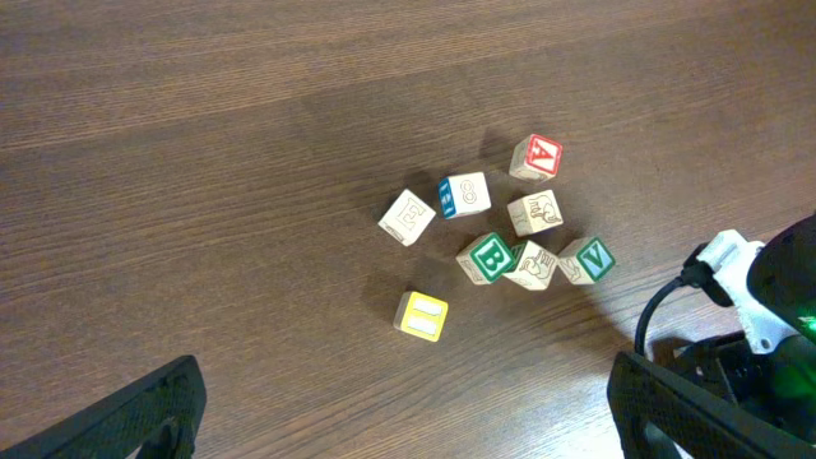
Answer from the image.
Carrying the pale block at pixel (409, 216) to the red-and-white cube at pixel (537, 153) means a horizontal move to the right in the frame.
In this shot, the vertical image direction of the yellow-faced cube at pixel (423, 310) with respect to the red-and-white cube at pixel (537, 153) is down.
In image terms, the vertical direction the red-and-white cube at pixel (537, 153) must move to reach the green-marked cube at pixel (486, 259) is down.
